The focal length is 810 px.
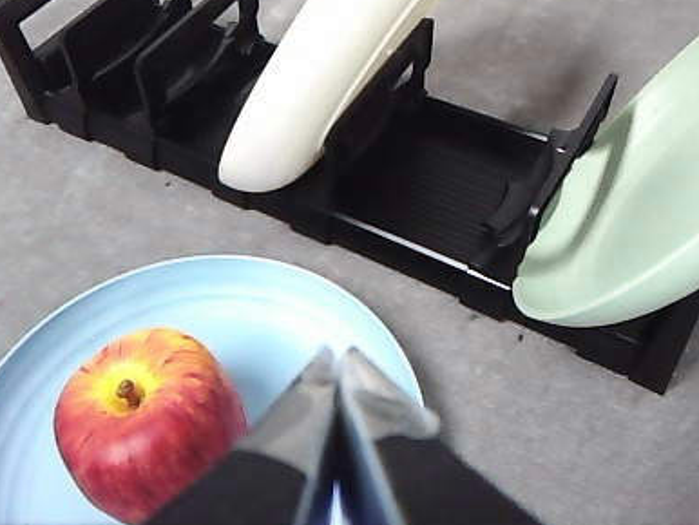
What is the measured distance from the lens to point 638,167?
41.6cm

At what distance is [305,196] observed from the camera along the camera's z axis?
42.2 centimetres

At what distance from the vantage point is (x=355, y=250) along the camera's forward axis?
1.407 feet

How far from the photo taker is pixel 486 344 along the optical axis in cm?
39.4

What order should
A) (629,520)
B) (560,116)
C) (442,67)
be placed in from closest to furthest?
(629,520) < (560,116) < (442,67)

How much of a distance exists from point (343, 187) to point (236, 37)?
0.142m

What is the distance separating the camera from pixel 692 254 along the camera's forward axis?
0.258 m

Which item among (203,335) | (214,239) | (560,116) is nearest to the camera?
(203,335)

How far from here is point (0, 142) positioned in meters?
0.498

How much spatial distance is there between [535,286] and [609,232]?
0.192ft

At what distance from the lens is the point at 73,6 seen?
0.576 meters

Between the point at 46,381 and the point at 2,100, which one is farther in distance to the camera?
the point at 2,100

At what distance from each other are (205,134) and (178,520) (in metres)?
0.422

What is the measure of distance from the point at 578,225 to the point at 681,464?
12.4cm

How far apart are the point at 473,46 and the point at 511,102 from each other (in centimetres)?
5.8

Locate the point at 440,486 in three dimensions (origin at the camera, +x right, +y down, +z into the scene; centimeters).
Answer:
(1.0, 2.4, 9.0)

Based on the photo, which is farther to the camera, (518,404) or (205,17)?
(205,17)

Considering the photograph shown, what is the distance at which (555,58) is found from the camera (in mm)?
518

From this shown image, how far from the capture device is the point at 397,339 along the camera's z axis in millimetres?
398

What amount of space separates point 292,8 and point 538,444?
351mm

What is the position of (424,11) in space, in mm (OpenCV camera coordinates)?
(35, -118, 377)

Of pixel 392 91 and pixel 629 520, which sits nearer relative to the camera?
pixel 629 520

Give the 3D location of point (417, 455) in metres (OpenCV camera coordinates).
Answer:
(0.008, 0.022, 0.096)
